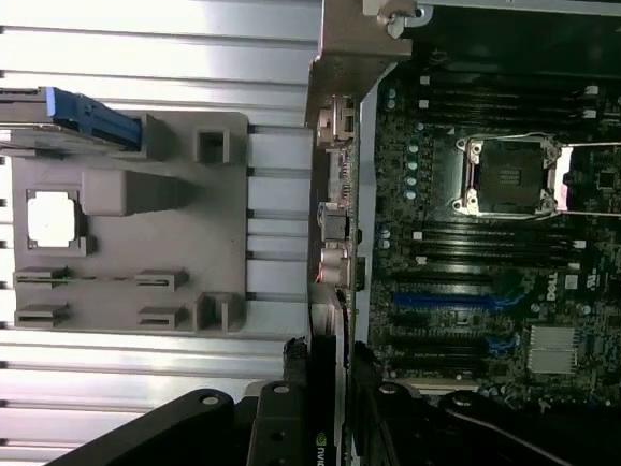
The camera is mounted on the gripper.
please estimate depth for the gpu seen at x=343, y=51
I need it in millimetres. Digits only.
106
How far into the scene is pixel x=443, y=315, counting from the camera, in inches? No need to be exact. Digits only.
16
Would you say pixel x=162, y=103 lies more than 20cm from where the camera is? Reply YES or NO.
YES.
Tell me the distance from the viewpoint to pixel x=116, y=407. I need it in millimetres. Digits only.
417
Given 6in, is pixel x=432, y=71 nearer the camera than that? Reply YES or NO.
NO.
